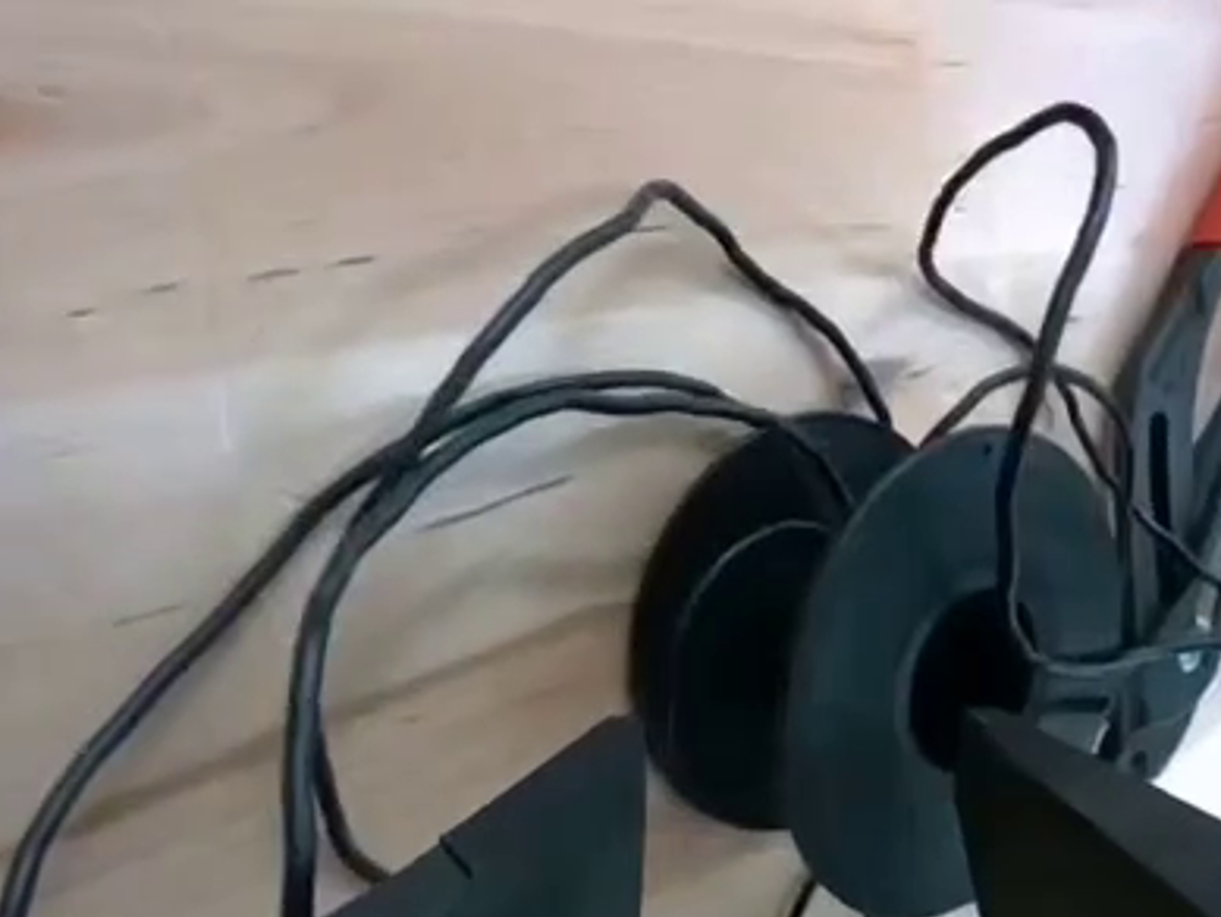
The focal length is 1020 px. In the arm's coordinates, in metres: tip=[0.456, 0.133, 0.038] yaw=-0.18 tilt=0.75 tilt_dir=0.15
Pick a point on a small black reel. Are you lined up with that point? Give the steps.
Small black reel: pixel (896, 708)
Where the gripper would land if it went straight down: (574, 686)
Offset right in the image ~ 0.027 m
Offset up in the image ~ -0.001 m
Image right, in the arm's axes = (cos(yaw), sin(yaw)) = (cos(-0.18), sin(-0.18)) = (0.984, -0.179)
Image up, in the arm's axes = (-sin(yaw), cos(yaw)) = (0.179, 0.984)
Move = offset right * image right + offset up * image up = 0.027 * (0.984, -0.179) + (-0.001) * (0.179, 0.984) = (0.026, -0.006) m
Goal = tip + move = (0.456, 0.133) + (0.026, -0.006) = (0.482, 0.127) m
Distance to move = sqrt(0.026**2 + (-0.006)**2) = 0.027 m
Lined up (within 0.02 m)? 0.027 >= 0.02, so no
